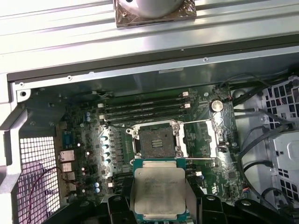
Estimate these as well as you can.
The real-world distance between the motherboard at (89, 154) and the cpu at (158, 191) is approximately 20 cm.
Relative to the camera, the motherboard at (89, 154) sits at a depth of 32 cm.
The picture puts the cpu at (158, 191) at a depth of 16 cm.
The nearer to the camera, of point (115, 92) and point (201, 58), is point (201, 58).
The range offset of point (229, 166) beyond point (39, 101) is 10 cm.
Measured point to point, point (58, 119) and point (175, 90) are 20 cm apart.
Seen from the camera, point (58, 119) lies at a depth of 28 cm.
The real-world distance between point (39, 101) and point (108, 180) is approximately 16 cm.
